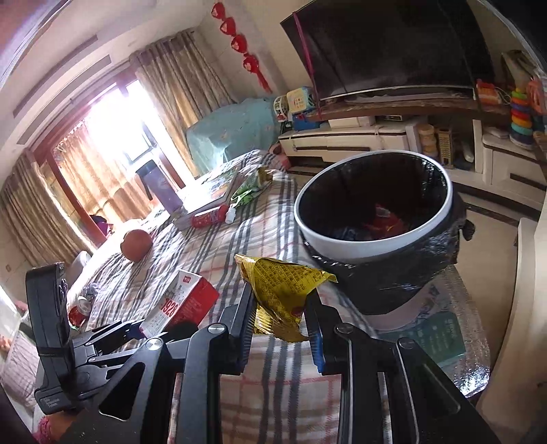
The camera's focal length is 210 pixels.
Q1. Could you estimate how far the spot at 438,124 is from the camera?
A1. Roughly 0.74 meters.

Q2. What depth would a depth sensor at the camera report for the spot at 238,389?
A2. Somewhere near 0.14 meters.

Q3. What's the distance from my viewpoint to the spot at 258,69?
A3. I'd say 1.55 meters.

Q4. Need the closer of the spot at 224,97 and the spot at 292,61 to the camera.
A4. the spot at 292,61

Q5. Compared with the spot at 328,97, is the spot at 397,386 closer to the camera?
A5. Yes.

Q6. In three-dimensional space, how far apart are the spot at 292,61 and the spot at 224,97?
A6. I get 1.27 meters.

